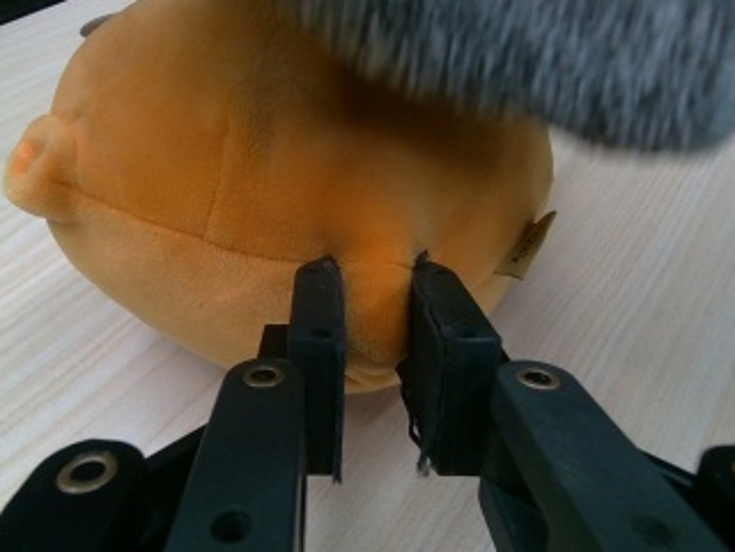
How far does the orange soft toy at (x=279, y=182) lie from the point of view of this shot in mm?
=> 90
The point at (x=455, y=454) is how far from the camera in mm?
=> 81
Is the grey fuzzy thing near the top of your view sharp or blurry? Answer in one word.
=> Blurry
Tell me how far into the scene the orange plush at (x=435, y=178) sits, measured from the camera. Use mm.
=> 95
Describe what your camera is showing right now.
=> Two black gripper jaws are around a small protruding part of an orange plush toy on a pale wood-grain surface, with something grey and fuzzy partly in view at the top.
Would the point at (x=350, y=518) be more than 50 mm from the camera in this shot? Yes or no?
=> yes
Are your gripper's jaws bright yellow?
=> No, they're black.
